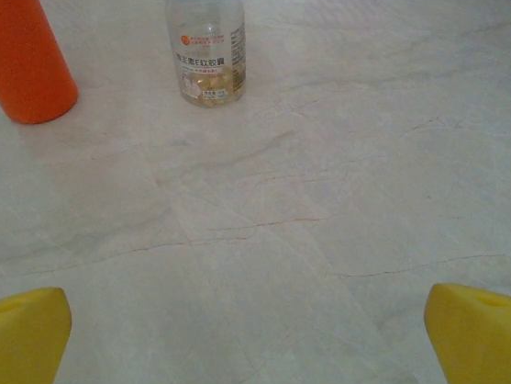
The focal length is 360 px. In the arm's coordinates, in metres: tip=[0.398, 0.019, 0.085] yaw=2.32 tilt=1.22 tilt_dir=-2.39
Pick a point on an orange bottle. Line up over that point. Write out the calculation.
Orange bottle: at (2, 29)
Spot straight below the gripper: (249, 379)
Error right in the image ≈ -0.140 m
Error up in the image ≈ 0.161 m
Image right, in the arm's axes = (cos(yaw), sin(yaw)) = (cos(2.32), sin(2.32)) = (-0.681, 0.732)
Image up, in the arm's axes = (-sin(yaw), cos(yaw)) = (-0.732, -0.681)
Move = error right × image right + error up × image up = -0.140 × (-0.681, 0.732) + 0.161 × (-0.732, -0.681) = (-0.023, -0.212) m
Target = tip + move = (0.398, 0.019) + (-0.023, -0.212) = (0.375, -0.193) m
Length of the move = √((-0.023)² + (-0.212)²) = 0.213 m
Already lined up (within 0.02 m)? 0.213 ≥ 0.02, so no
